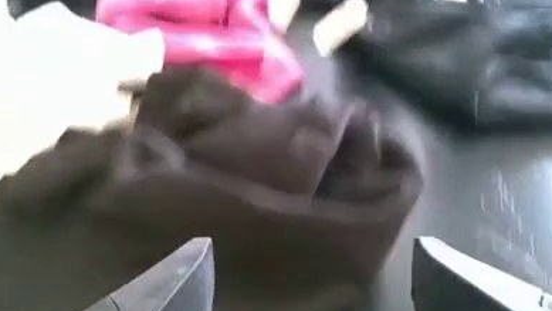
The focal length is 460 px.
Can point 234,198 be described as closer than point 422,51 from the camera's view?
Yes

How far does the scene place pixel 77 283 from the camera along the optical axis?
216mm

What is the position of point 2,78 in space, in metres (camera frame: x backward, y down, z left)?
(-0.281, -0.047, 0.168)

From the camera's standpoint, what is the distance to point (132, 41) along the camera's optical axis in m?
0.31

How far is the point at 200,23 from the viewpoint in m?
0.37

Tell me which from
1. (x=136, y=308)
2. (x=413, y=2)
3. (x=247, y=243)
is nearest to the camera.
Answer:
(x=136, y=308)

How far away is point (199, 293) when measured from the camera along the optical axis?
0.09m

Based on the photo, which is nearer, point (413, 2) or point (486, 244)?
point (486, 244)

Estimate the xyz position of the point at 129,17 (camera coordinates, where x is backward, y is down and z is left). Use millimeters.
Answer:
(-349, -103, 110)

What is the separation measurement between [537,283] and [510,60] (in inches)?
7.57

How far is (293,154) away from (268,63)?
0.14 m

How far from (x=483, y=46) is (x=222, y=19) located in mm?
202

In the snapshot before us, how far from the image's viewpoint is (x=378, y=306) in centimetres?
21.0

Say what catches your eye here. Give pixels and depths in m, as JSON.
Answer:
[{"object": "dark towel", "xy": [264, 176], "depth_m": 0.210}, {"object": "magenta towel", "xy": [200, 9], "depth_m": 0.360}]

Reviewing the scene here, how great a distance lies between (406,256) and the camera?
232mm

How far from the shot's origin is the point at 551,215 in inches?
10.08

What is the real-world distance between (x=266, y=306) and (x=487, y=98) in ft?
0.70

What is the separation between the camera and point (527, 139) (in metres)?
0.31
